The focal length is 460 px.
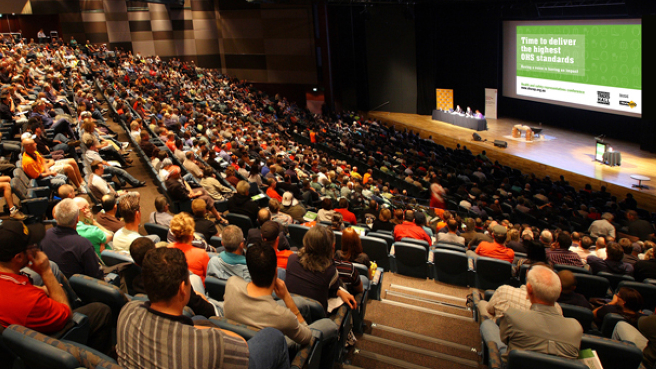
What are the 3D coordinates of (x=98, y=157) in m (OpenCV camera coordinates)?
(-3.45, -0.41, 6.88)

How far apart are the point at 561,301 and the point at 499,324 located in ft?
4.51

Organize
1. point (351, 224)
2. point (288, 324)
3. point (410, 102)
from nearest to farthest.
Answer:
point (288, 324)
point (351, 224)
point (410, 102)

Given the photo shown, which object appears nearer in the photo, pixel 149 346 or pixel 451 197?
pixel 149 346

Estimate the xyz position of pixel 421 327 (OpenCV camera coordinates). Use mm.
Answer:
(805, 1232, 3951)

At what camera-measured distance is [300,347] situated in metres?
2.40

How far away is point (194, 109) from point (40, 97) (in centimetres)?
568

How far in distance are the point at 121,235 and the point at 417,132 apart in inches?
627

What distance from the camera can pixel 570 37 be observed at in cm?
1536

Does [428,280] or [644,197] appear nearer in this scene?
[428,280]

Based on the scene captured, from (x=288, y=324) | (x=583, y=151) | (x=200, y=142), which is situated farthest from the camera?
(x=583, y=151)

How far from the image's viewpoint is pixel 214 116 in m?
13.8

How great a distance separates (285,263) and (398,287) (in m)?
1.72

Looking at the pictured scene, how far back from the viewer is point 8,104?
7750 millimetres

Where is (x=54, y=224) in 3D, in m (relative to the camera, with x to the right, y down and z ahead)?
(-2.50, 0.37, 4.20)

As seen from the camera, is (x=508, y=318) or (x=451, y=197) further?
(x=451, y=197)

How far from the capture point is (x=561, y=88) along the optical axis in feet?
53.3

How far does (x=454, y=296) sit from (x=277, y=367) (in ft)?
10.5

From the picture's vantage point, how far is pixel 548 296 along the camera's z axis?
2660 mm

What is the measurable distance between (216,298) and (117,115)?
29.7 ft

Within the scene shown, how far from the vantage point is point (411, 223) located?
6.18 m

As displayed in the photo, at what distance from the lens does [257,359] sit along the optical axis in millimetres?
1899

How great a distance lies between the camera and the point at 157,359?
5.54 feet
